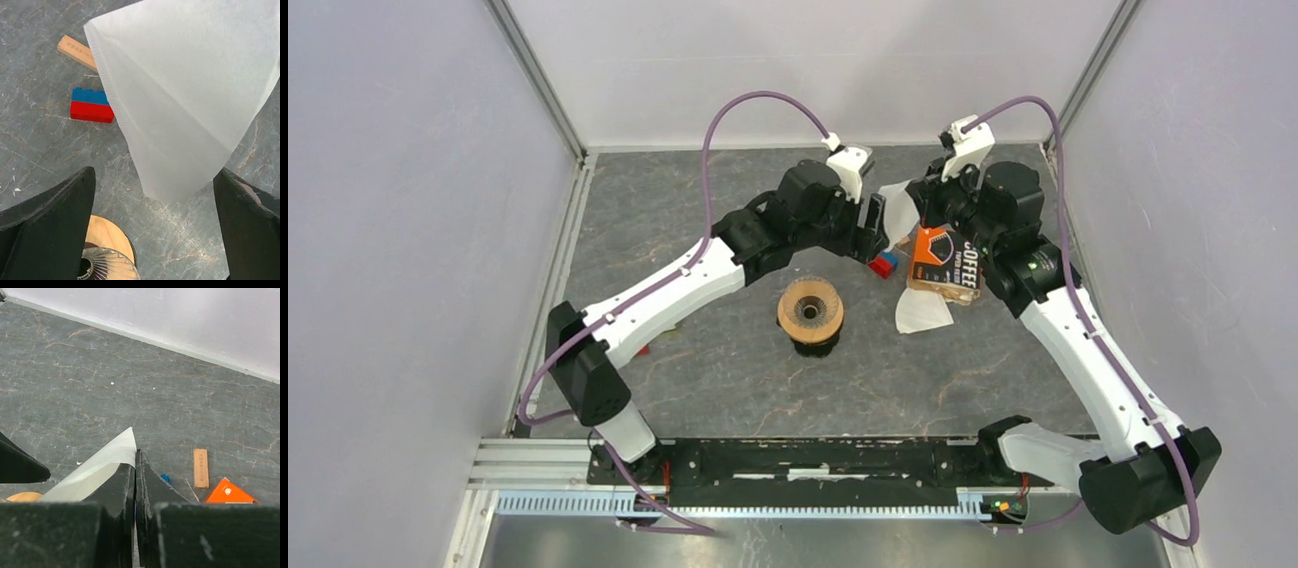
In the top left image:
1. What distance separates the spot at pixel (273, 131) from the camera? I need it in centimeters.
48.2 centimeters.
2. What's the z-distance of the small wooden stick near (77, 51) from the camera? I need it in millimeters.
It's about 406 millimeters away.
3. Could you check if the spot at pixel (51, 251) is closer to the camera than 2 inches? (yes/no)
No
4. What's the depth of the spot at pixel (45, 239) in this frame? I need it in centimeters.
Maybe 8.5 centimeters.
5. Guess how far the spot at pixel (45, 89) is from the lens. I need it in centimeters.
I'd say 39.9 centimeters.
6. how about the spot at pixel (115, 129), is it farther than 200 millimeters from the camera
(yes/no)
Yes
